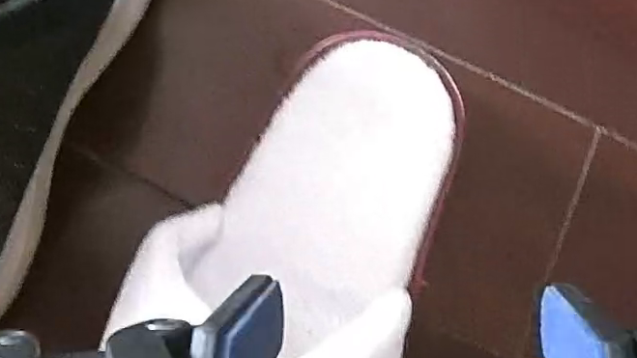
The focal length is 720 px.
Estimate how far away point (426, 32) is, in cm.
35.0
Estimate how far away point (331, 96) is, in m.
0.31
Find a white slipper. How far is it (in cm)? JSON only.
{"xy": [347, 173], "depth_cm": 29.7}
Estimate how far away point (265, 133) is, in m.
0.30
